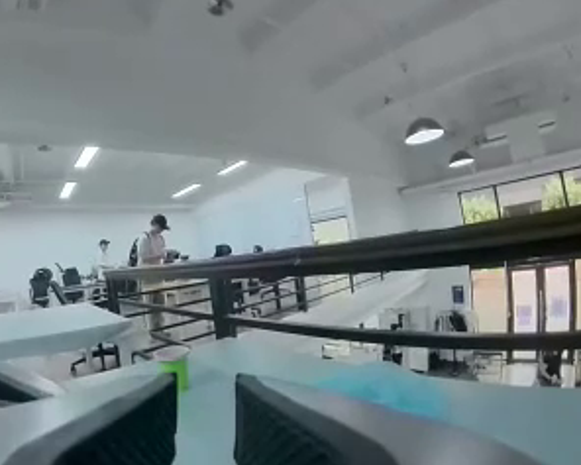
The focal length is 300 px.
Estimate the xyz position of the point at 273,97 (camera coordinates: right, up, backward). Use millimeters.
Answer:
(-158, 1791, -3799)

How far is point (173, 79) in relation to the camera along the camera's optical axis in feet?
9.040

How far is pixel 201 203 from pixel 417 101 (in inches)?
163.35

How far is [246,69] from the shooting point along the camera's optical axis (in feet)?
11.411

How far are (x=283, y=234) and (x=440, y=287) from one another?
14.612 ft

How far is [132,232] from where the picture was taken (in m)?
4.538

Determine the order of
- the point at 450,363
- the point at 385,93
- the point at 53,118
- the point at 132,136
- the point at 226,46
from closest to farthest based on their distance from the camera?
the point at 53,118, the point at 132,136, the point at 226,46, the point at 385,93, the point at 450,363

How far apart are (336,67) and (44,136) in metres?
3.883

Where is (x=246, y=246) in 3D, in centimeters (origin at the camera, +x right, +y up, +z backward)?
(-72.8, -23.3, -498.2)

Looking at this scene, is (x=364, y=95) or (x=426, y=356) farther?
(x=426, y=356)

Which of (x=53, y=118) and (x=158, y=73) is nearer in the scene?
(x=53, y=118)

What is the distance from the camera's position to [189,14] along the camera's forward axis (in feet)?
8.499

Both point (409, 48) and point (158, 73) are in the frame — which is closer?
point (158, 73)

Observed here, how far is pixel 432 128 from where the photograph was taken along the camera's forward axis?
3.633 metres

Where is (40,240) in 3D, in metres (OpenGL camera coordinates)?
(-4.392, -0.146, -4.059)

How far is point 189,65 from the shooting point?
2895 millimetres

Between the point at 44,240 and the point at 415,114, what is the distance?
717.0 centimetres

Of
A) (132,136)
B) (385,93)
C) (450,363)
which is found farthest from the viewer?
(450,363)

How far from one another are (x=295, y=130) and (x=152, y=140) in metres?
2.102

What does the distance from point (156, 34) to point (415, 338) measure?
349.3 centimetres

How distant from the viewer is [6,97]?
1.581 m

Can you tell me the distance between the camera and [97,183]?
167.09 inches

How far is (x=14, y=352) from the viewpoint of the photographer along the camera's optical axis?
35.72 inches
